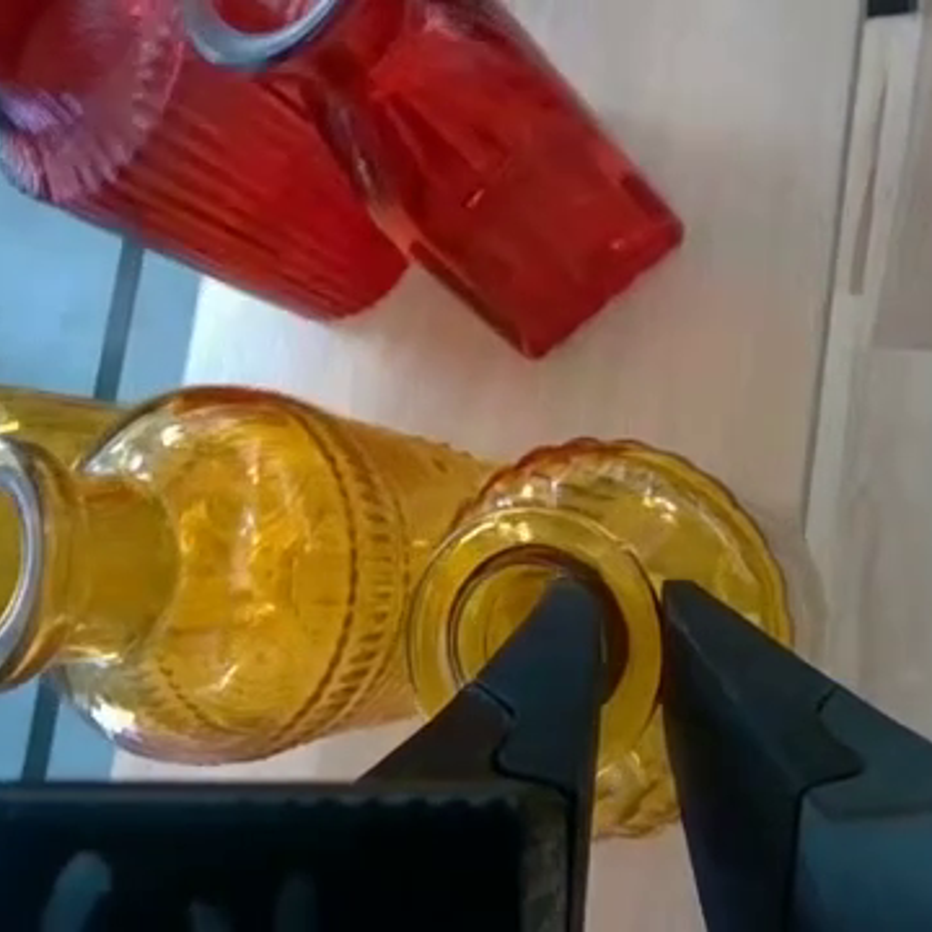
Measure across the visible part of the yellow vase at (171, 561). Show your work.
Actual size ≈ 5.7 cm
Endpoints: (117, 741), (223, 389)
Apparent size = √((223 − 117)² + (741 − 389)²) = 368 px
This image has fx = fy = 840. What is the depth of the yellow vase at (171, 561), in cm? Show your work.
Distance = focal length × actual size ÷ apparent size = 840 × 5.7 ÷ 368 = 13.0 cm
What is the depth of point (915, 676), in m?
0.307
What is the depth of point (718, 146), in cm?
20.7
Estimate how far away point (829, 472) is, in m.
0.328
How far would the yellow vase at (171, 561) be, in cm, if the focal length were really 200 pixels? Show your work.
Distance = focal length × actual size ÷ apparent size = 200 × 5.7 ÷ 368 = 3.1 cm
